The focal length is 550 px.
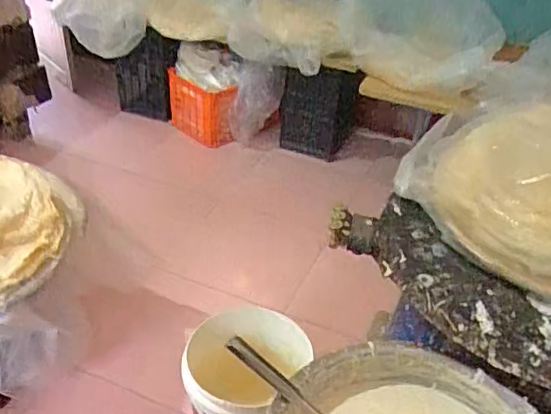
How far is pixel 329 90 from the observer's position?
243.0cm

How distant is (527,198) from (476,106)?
137.5 centimetres

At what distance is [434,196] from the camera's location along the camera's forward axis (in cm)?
93.8

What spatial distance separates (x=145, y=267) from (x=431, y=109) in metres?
1.211

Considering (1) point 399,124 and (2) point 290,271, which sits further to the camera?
(1) point 399,124

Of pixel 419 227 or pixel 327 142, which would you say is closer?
pixel 419 227

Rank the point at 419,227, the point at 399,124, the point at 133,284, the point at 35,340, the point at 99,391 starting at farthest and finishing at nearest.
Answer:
the point at 399,124, the point at 133,284, the point at 99,391, the point at 35,340, the point at 419,227

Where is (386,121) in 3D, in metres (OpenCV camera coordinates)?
(0.490, -0.361, 2.500)

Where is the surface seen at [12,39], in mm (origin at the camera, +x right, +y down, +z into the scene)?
(-1021, -634, 2264)

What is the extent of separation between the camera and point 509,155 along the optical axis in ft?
2.872

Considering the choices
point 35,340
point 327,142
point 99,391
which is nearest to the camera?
point 35,340

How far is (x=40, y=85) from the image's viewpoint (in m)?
2.534

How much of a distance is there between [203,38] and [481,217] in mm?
2010

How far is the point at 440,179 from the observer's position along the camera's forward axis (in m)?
0.975

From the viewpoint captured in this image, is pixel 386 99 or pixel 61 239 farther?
pixel 386 99

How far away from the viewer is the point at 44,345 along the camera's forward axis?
1213 mm

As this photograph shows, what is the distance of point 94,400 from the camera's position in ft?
5.064

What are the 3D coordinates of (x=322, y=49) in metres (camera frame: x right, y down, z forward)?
(0.186, -0.596, 2.260)

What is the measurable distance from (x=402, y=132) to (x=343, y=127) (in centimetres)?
29.1

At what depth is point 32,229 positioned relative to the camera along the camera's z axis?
4.131ft

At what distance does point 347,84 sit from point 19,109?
1.460m

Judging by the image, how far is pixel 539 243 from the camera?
2.556 ft

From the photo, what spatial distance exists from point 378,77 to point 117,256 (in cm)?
117.7
